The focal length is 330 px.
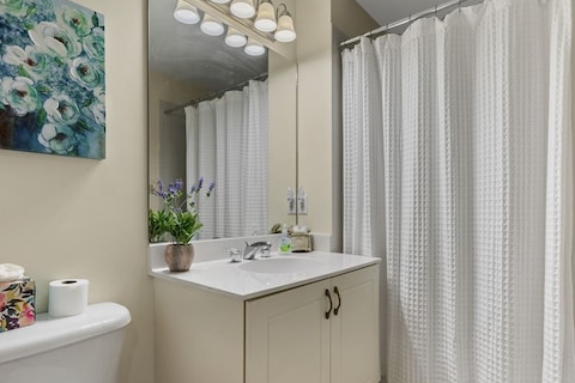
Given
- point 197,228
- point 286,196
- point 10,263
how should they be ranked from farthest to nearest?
point 286,196, point 197,228, point 10,263

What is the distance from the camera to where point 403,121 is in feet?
5.82

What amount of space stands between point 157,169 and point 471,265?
4.95 ft

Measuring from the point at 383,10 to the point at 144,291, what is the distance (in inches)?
91.8

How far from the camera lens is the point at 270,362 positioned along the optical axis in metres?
1.08

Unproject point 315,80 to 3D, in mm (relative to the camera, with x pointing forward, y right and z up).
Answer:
(2073, 174, 679)

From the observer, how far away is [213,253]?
1611mm

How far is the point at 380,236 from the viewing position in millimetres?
1858

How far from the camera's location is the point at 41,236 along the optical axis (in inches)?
42.4

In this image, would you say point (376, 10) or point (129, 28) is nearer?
point (129, 28)

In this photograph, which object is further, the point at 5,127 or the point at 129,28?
the point at 129,28

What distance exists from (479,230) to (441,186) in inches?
10.6

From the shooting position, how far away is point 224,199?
1685 mm

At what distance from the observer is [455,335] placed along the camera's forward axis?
1521 mm

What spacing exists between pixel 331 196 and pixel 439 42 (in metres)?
0.95

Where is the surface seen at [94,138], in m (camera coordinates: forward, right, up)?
(1.21, -0.71, 0.19)

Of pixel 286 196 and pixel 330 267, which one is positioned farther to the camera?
pixel 286 196

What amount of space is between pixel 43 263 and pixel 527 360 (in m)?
1.91

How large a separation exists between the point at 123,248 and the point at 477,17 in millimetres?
1870

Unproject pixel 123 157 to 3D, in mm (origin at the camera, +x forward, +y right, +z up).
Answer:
(1311, -653, 132)

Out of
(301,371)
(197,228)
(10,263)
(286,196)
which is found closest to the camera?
(10,263)

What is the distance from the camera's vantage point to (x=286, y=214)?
2043 mm

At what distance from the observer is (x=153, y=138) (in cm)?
141
